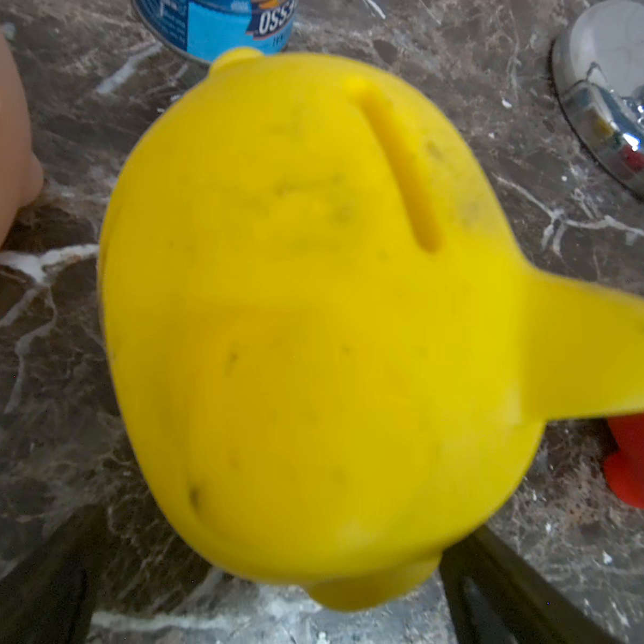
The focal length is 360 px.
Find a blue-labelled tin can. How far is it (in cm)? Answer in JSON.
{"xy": [203, 28], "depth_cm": 16.0}
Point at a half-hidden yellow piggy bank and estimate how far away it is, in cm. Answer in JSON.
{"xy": [299, 269], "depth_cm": 5.7}
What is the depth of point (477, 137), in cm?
21.5
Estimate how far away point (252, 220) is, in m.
0.058
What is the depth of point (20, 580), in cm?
6.9
